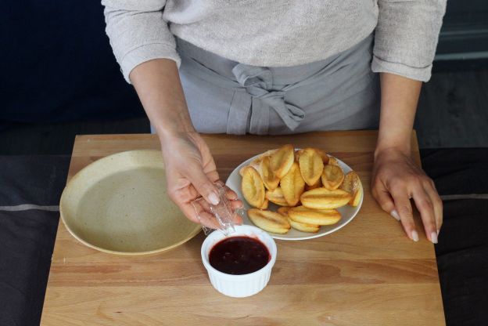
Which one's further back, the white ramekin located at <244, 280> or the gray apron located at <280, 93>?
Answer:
The gray apron.
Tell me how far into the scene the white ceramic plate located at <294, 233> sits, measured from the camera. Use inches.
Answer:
About 49.7 in.
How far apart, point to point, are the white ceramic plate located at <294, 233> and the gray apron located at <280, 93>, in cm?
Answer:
About 28.9 cm.
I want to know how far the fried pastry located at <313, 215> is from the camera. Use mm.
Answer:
About 1254 mm.
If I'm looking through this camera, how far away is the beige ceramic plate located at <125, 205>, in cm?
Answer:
About 136.4 cm.
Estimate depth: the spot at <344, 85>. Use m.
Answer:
About 1.506 m.
